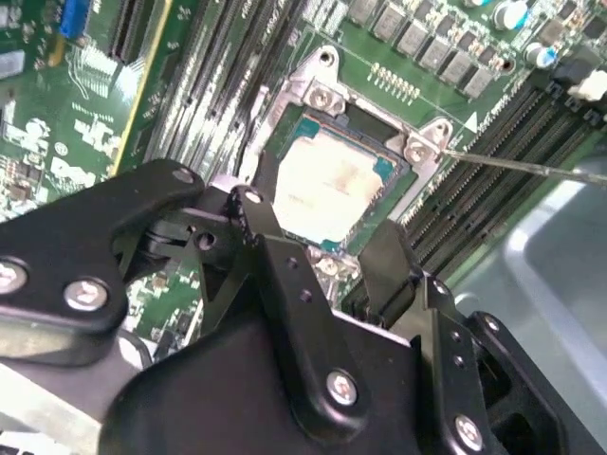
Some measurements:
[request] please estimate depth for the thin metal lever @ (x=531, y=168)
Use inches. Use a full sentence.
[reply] The image puts the thin metal lever @ (x=531, y=168) at a depth of 4.6 inches.
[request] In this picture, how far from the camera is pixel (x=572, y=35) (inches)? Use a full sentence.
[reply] The estimated depth of pixel (x=572, y=35) from the camera is 5.5 inches.
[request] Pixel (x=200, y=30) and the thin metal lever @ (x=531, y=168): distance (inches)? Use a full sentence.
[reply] The thin metal lever @ (x=531, y=168) lies at a distance from pixel (x=200, y=30) of about 4.9 inches.
